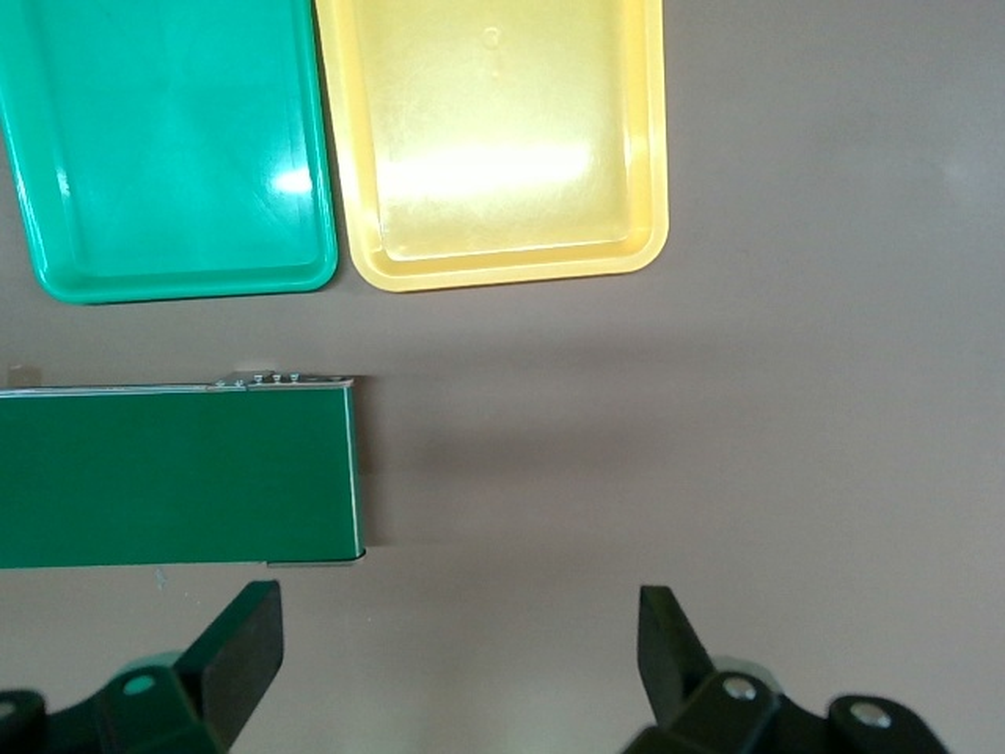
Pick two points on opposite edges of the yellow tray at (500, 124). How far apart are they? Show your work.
Physical size ≈ 26.4 cm
Edge pixels: (336, 146), (664, 135)
Size in pixels = √((664 − 336)² + (146 − 135)²) = 328 px
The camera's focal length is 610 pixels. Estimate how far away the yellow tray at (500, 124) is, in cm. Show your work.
Distance from the camera = focal length × physical size / size in pixels = 610 × 26.4 / 328 = 49.1 cm
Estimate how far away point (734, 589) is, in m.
0.61
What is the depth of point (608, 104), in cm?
50.4
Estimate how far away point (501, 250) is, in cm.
52.9
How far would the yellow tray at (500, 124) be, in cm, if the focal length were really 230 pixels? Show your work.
Distance from the camera = focal length × physical size / size in pixels = 230 × 26.4 / 328 = 18.5 cm
